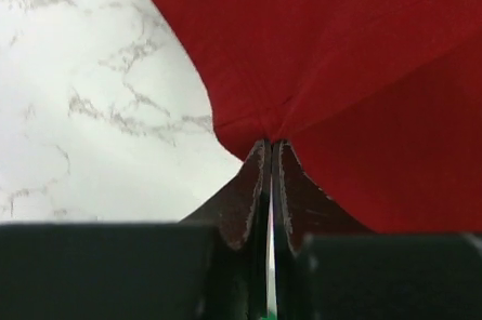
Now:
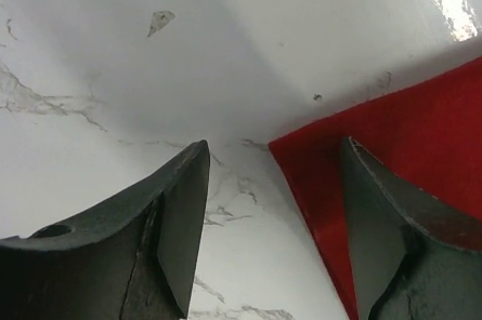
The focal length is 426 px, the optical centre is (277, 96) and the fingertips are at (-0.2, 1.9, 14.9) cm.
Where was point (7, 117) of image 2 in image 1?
[32, 13]
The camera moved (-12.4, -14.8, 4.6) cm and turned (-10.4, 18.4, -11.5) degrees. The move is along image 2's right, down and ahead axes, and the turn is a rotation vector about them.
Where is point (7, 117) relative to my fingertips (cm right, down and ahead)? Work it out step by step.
Same point in image 1: (32, 13)
Lens distortion: small
Corrected for the turn = (32, 13) rotated by (10.4, -18.4, 11.5) degrees = (-190, -197)
Shift in y = -197 − 117 = -314 px
Pixels from centre = -197 − 96 = -293 px
Depth = (focal length × move down − pixels from centre × move ahead) ÷ shift = (426 × (-14.8) − (-293) × 4.6) ÷ (-314) = (-6304.8 − (-1347.8)) ÷ (-314) = -4957 ÷ (-314) = 15.8 cm
Right of the camera = (x − centre x) × depth ÷ focal length = (7 − 277) × 15.8 ÷ 426 = -10.0 cm
Down from the camera = (y − centre y) × depth ÷ focal length = (117 − 96) × 15.8 ÷ 426 = 0.8 cm
Offset = (right, down, depth) − fingertips = (-10.0, 0.8, 15.8) − (-0.2, 1.9, 14.9) = (-9.8, -1.1, 0.9) cm
Between the fingers? no
